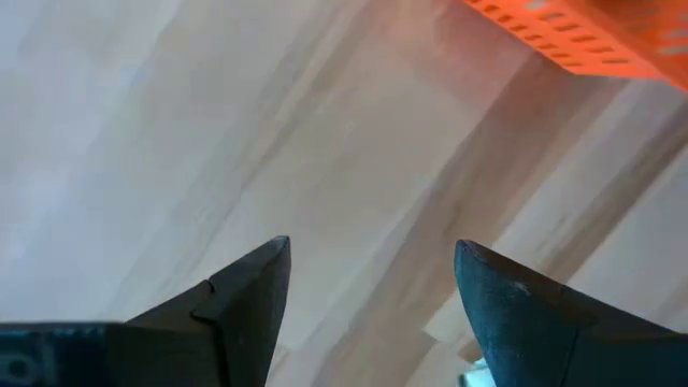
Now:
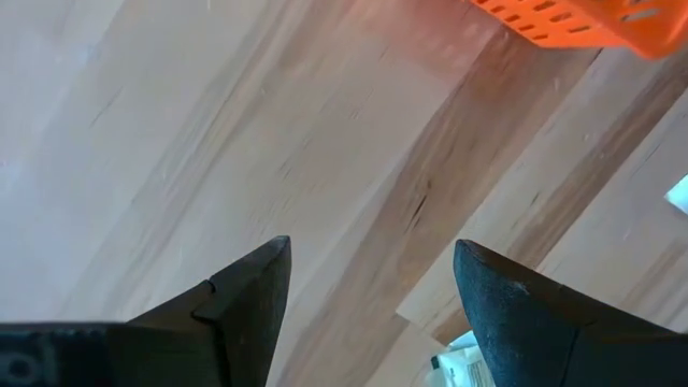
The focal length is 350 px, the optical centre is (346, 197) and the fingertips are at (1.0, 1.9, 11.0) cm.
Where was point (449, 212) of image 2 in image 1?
[479, 231]
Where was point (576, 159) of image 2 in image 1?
[604, 182]
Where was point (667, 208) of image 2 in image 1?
out of view
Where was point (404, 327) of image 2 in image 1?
[431, 345]
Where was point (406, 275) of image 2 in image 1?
[434, 295]
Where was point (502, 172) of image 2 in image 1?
[530, 194]
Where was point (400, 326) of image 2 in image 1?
[427, 344]
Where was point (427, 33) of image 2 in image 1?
[459, 58]
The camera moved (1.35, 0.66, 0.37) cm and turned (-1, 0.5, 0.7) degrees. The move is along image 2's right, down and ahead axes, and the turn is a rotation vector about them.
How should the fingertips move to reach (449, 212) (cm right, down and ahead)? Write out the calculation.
In image 1: (479, 231)
Lens distortion: small
Without the rotation = (479, 231) rotated by (1, -0.5, -0.7) degrees = (476, 223)
Disparity in x = 476 - 449 = 27 px
Pixels from centre = 476 - 346 = 130 px
Depth = (focal length * move right - pixels from centre * move ahead) / disparity = (350 * 1.35 - 130 * 0.37) / 27 = (472.5 - 48.1) / 27 = 424.4 / 27 = 15.7 cm
Right of the camera = (x - centre x) * depth / focal length = (449 - 346) * 15.7 / 350 = 4.6 cm
Down from the camera = (y - centre y) * depth / focal length = (212 - 197) * 15.7 / 350 = 0.7 cm
From the fingertips = (right, down, depth) - fingertips = (4.6, 0.7, 15.7) - (1.0, 1.9, 11.0) = (3.6, -1.2, 4.7) cm
Would closing now pinch that exact spot? no
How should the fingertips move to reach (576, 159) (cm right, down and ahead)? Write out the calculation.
In image 1: (604, 182)
Lens distortion: small
Without the rotation = (604, 182) rotated by (1, -0.5, -0.7) degrees = (599, 173)
Disparity in x = 599 - 576 = 23 px
Pixels from centre = 599 - 346 = 253 px
Depth = (focal length * move right - pixels from centre * move ahead) / disparity = (350 * 1.35 - 253 * 0.37) / 23 = (472.5 - 93.61) / 23 = 378.89 / 23 = 16.5 cm
Right of the camera ≈ 11.0 cm
Down from the camera ≈ -1.8 cm
From the fingertips = (right, down, depth) - fingertips = (11.0, -1.8, 16.5) - (1.0, 1.9, 11.0) = (10.0, -3.7, 5.5) cm
Would closing now pinch that exact spot? no
